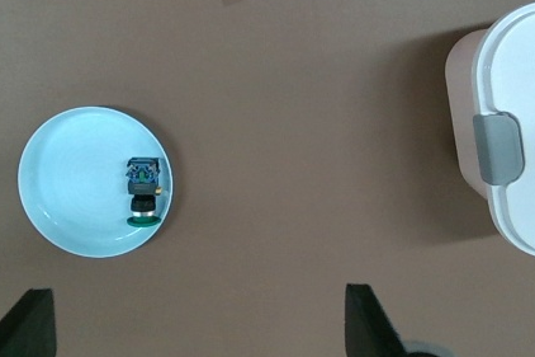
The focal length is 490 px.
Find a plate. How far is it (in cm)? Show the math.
Position in the image: (72, 182)
Edges: (18, 182), (173, 182)
Apparent size = 173 - 18 = 155 px
Physical size ≈ 18.2 cm
Distance from the camera = focal length · physical size / apparent size = 490 · 18.2 / 155 = 57.5 cm
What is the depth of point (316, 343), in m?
0.623
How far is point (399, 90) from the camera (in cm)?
58.0
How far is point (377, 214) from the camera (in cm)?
60.0
